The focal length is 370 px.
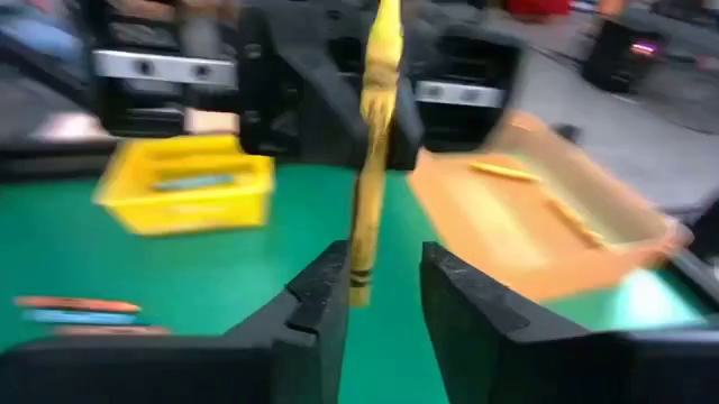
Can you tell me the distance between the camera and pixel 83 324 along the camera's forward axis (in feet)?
0.967

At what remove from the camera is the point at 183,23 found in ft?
0.475

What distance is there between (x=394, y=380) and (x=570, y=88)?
11.102 feet

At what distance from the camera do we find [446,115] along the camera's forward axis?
18.7 centimetres

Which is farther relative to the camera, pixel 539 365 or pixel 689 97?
pixel 689 97

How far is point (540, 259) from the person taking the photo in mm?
372

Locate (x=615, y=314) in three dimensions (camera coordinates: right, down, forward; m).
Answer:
(0.230, 0.104, 0.323)

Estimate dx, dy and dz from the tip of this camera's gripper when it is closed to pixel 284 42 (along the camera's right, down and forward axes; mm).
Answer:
(-35, -71, 12)

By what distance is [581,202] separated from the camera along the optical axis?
42.1 cm

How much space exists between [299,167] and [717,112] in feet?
11.579

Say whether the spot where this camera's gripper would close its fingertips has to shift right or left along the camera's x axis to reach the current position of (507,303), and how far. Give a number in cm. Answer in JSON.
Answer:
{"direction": "right", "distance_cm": 1.8}

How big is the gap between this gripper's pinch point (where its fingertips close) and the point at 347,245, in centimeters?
1.6

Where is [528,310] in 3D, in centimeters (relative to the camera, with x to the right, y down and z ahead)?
(3.1, 2.0, 6.7)

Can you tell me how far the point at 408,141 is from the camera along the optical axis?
0.101 metres

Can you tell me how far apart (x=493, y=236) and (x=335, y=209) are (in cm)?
17.9

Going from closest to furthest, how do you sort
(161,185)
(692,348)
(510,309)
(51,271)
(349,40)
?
(692,348)
(510,309)
(349,40)
(51,271)
(161,185)

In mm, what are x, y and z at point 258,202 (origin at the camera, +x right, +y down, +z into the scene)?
(-101, 4, 374)

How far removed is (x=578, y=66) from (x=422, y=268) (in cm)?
384.4

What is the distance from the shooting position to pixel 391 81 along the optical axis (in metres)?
0.093

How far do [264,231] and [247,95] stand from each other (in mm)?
273

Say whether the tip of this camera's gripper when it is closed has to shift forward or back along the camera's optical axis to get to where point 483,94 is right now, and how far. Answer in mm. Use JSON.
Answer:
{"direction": "forward", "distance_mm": 66}

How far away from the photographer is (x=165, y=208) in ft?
1.151

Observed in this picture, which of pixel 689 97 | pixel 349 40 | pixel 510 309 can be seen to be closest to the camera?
pixel 510 309

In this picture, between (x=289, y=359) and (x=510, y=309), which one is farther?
(x=510, y=309)

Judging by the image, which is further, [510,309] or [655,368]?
[510,309]

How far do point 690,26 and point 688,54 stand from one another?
0.208 m

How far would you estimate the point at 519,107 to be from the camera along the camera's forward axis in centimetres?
265.4
